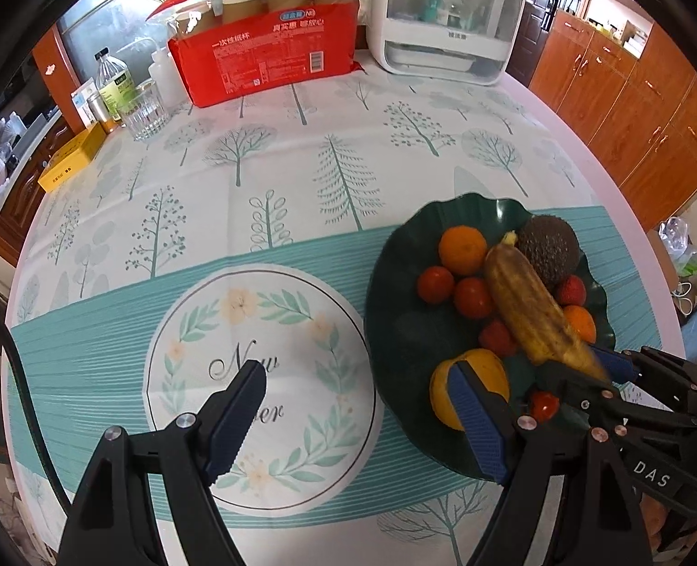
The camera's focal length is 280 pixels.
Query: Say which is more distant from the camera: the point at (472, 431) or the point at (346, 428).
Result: The more distant is the point at (346, 428).
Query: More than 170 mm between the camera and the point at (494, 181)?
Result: yes
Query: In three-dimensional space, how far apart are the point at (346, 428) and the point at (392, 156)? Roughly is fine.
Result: Looks like 274 mm.
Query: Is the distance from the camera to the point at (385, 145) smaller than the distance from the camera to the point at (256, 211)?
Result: no
